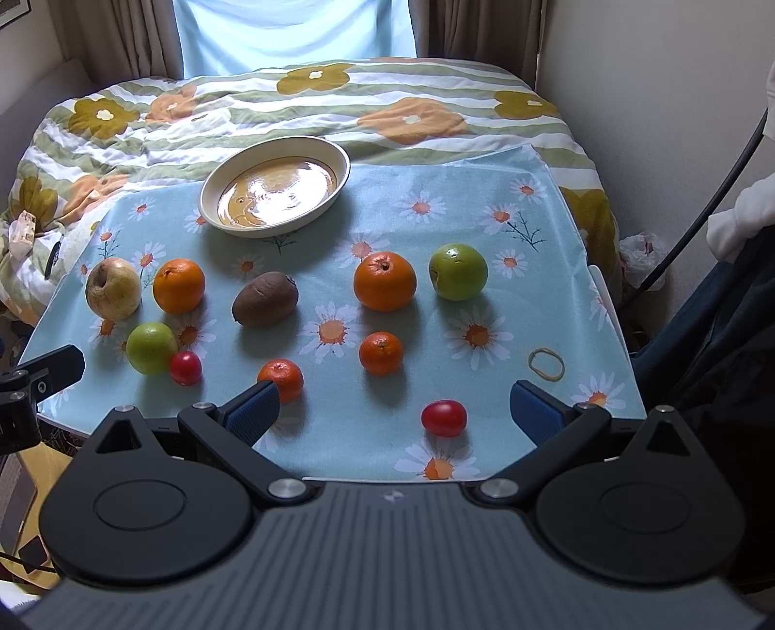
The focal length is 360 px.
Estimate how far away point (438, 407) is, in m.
0.266
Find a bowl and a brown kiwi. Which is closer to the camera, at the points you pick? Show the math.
Bowl: at (339, 160), depth ≈ 44.5 cm
Brown kiwi: at (265, 297), depth ≈ 31.4 cm
Comparison: 31.4 < 44.5
Closer: brown kiwi
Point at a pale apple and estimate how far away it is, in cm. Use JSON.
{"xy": [113, 289], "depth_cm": 30.0}
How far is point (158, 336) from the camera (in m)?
0.284
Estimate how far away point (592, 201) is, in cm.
66.0
